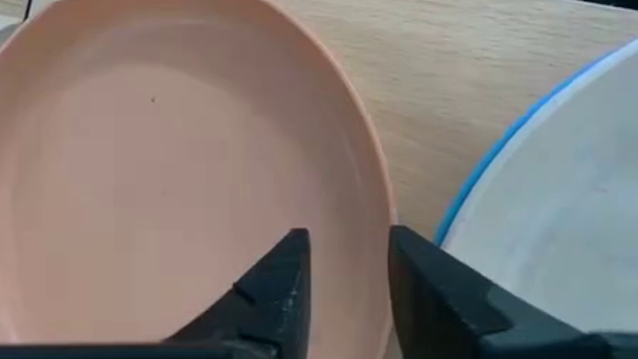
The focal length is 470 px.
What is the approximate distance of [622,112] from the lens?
4.52 inches

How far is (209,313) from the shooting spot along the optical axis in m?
0.066

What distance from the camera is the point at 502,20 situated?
0.156m

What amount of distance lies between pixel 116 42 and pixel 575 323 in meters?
0.184

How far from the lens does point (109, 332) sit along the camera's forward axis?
19.0 centimetres

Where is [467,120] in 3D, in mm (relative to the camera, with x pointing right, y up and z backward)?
(50, 20, -159)

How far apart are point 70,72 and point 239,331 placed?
166 millimetres

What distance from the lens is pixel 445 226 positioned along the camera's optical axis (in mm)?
126

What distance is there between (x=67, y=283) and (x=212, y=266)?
2.74 inches

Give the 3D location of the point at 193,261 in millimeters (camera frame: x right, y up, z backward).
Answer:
(-49, -32, -182)

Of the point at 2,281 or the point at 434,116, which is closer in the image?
the point at 434,116

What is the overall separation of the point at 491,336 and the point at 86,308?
18.3 centimetres

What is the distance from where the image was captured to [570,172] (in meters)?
0.123

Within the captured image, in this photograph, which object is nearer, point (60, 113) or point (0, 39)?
point (60, 113)

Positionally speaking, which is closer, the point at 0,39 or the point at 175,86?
the point at 175,86

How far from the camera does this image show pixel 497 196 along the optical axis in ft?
0.394

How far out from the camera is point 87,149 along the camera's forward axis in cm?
19.1

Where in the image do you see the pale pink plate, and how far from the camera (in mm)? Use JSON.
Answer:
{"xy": [156, 155], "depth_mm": 184}
